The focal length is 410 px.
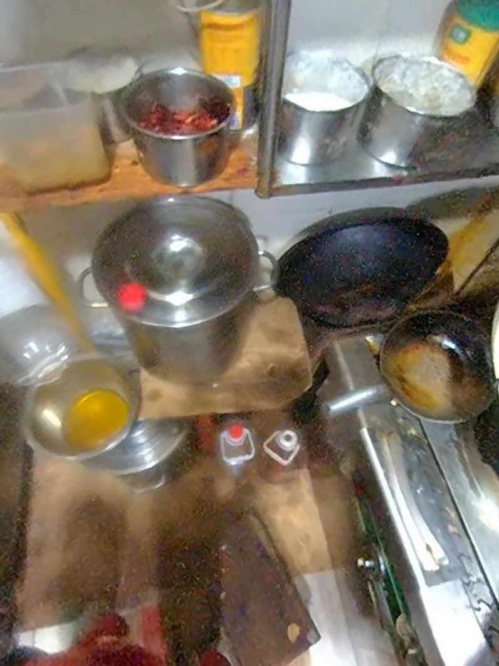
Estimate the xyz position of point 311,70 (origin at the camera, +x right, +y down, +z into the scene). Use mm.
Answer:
(118, -497, 770)

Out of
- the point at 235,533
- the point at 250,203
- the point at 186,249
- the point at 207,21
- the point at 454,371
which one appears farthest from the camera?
the point at 235,533

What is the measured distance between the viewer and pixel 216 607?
1.162 meters

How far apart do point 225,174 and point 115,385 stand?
29.35 inches

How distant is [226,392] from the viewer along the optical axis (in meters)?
1.111

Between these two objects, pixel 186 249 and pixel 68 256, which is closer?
pixel 186 249

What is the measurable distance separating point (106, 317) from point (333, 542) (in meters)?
1.029

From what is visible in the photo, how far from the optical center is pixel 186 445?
1.380m

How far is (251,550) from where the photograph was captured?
122.6 centimetres

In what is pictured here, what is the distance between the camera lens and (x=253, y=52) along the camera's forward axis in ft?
2.147

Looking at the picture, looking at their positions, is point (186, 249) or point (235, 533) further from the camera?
point (235, 533)

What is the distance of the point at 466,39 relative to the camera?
27.39 inches

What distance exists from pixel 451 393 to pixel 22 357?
959 mm

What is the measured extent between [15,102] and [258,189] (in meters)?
0.415

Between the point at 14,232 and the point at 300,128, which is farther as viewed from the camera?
the point at 14,232

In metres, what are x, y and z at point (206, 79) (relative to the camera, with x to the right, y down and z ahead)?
(-0.069, -0.409, 0.656)

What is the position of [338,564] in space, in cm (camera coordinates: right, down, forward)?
(28.1, 73.1, 128.6)

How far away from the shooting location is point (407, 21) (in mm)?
748

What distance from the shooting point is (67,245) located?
1.042m

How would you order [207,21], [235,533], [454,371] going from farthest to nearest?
1. [235,533]
2. [454,371]
3. [207,21]

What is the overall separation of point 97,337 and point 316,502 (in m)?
0.913

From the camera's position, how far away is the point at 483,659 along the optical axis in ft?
1.953

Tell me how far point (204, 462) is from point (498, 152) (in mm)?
1169
